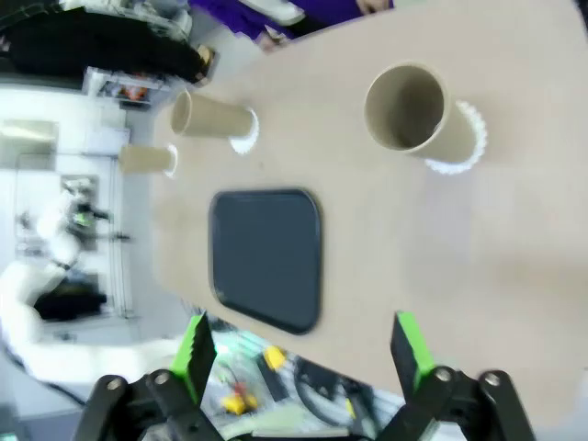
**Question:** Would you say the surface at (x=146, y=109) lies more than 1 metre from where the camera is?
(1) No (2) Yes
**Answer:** (2)

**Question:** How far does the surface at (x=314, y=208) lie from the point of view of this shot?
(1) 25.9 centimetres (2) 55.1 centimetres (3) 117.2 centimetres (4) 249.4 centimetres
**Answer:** (2)

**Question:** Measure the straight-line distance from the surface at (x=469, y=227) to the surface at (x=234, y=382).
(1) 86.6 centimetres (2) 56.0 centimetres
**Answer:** (1)

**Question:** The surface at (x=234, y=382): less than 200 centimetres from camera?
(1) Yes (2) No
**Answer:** (1)

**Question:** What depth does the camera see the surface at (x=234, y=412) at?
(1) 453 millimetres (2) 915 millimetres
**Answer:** (2)

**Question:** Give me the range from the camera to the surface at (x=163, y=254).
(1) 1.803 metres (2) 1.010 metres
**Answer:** (2)

